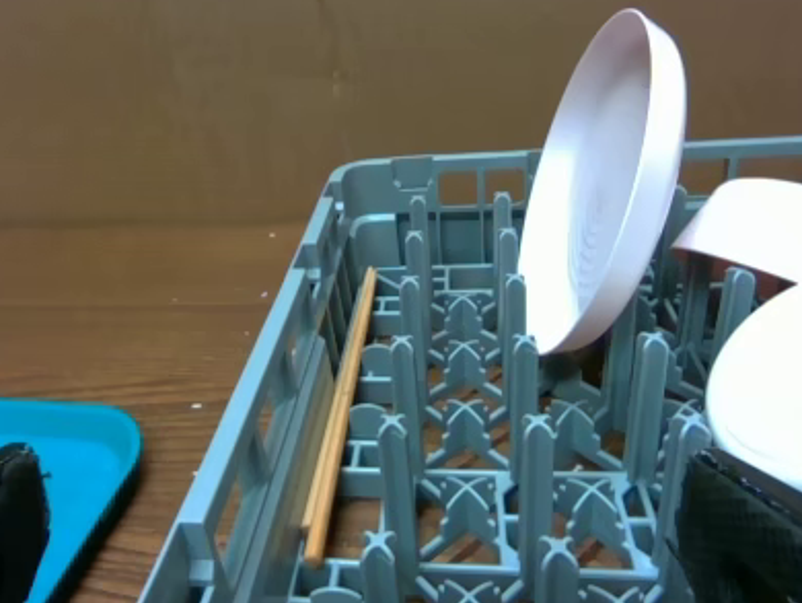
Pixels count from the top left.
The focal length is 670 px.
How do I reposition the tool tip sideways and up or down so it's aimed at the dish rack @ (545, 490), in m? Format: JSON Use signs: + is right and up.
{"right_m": 0.068, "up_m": -0.116}
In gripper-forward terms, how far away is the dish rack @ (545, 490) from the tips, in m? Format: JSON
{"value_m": 0.113}
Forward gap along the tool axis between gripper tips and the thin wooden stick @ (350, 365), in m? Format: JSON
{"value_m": 0.247}
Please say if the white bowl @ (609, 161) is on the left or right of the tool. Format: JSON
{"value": "right"}
